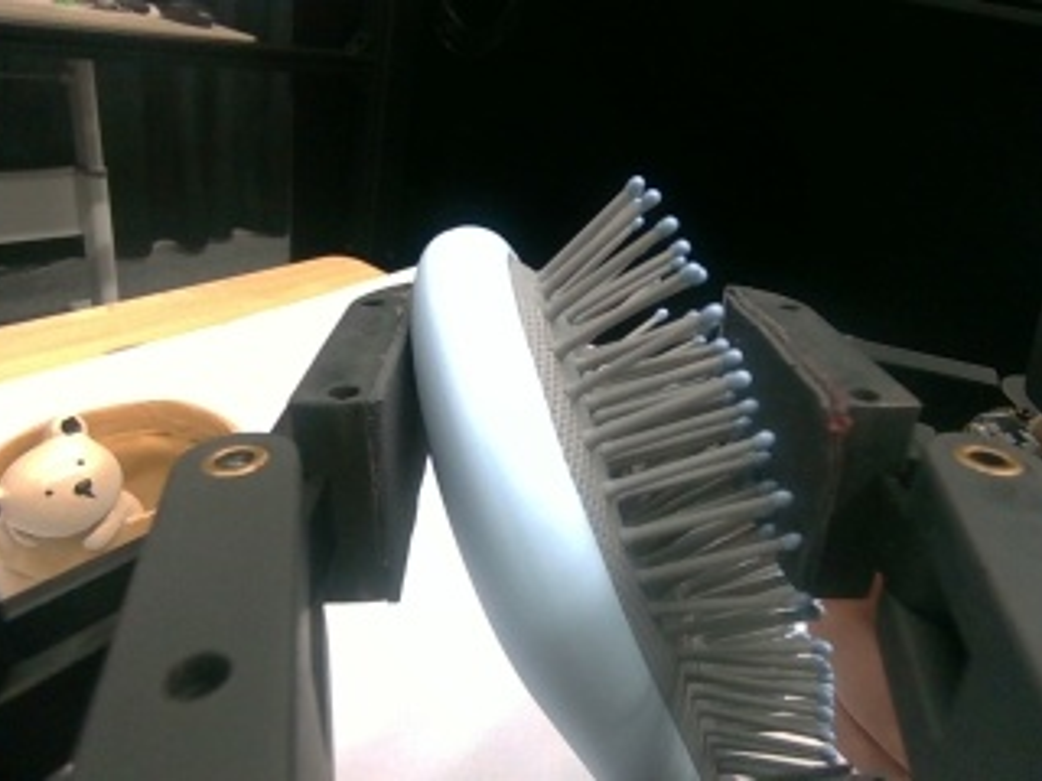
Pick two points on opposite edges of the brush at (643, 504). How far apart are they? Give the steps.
True size ≈ 4.1 cm
Opposite edges: (463, 556), (766, 469)
Size in the image = √((766 − 463)² + (556 − 469)²) = 315 px
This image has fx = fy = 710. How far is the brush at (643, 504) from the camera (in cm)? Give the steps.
Distance from the camera = focal length × true size ÷ size in the image = 710 × 4.1 ÷ 315 = 9.2 cm
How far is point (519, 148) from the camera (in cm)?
139.4
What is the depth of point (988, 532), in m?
0.06
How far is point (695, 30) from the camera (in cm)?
113.7
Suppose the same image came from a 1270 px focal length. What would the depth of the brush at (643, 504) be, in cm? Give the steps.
Distance from the camera = focal length × true size ÷ size in the image = 1270 × 4.1 ÷ 315 = 16.5 cm
